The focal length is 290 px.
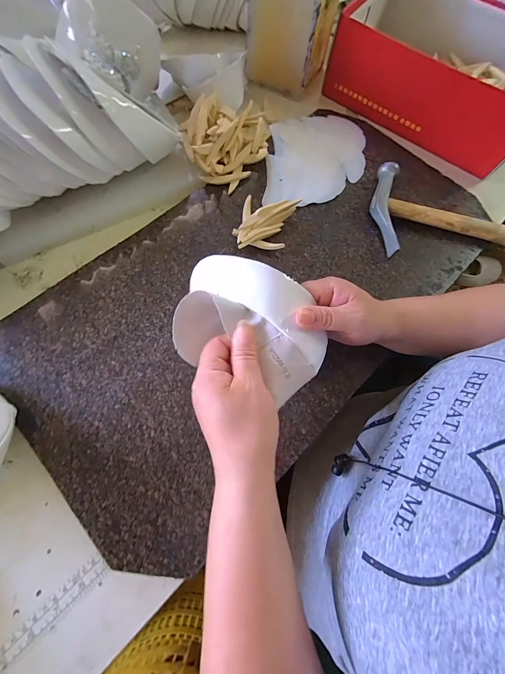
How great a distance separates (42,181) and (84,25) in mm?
184

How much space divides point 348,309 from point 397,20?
641 millimetres

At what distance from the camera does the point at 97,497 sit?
28.8 centimetres

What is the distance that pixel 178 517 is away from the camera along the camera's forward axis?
28.7 cm

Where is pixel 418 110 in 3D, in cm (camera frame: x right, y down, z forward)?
(26.0, -35.5, 43.9)

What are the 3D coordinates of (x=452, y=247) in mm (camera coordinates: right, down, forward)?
(282, -126, 401)

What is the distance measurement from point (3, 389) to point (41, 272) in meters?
0.15

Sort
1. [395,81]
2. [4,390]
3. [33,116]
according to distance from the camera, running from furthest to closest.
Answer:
[395,81] > [4,390] > [33,116]

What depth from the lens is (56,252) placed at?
38.7cm

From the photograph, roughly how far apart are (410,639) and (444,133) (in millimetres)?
605

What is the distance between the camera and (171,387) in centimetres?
32.4

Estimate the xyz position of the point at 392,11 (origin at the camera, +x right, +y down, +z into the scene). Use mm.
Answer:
(254, -588, 500)

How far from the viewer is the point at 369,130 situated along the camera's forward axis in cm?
46.7

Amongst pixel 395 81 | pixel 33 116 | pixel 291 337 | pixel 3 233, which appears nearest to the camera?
pixel 291 337

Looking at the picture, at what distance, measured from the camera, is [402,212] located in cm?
39.2

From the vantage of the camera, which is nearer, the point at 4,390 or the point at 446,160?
the point at 4,390

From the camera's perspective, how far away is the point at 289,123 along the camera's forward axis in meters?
0.46

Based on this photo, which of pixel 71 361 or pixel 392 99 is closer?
pixel 71 361

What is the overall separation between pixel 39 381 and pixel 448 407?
0.40 metres

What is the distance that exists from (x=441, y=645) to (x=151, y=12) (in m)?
0.89

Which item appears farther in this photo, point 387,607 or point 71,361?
point 71,361

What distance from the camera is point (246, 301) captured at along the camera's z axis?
0.25m

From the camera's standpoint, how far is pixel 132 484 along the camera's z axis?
293mm
